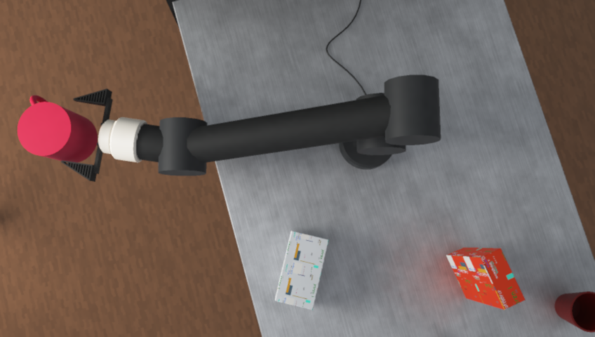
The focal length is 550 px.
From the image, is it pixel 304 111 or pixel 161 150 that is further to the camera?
pixel 161 150

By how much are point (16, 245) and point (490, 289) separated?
62.36 inches

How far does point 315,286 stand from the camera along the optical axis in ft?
3.136

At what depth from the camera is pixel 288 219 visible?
3.412 feet

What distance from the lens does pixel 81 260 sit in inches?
72.57

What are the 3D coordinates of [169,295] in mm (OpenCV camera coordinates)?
(-430, 425, 1837)

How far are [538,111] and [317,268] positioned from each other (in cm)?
54.3

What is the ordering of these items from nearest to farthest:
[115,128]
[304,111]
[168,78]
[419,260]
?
[304,111]
[115,128]
[419,260]
[168,78]

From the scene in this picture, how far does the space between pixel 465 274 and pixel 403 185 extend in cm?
20.0

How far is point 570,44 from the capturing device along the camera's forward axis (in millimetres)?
2002

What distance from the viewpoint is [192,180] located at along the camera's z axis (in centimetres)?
189.1

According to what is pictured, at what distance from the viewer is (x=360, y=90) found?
1.078 m

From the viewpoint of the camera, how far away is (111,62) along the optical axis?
193.9cm

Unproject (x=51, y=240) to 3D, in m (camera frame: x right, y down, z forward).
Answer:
(-0.830, 0.243, 1.849)

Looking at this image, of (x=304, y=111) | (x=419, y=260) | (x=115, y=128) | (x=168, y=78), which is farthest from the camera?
(x=168, y=78)

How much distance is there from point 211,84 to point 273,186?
23.4cm

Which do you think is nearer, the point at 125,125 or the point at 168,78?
the point at 125,125

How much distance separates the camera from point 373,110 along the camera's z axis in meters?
0.798

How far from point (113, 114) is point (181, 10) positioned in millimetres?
930

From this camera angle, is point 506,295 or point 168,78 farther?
point 168,78

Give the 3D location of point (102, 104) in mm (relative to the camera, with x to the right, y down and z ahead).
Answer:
(-334, -110, 937)

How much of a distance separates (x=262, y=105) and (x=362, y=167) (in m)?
0.228

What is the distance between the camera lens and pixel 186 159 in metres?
0.892
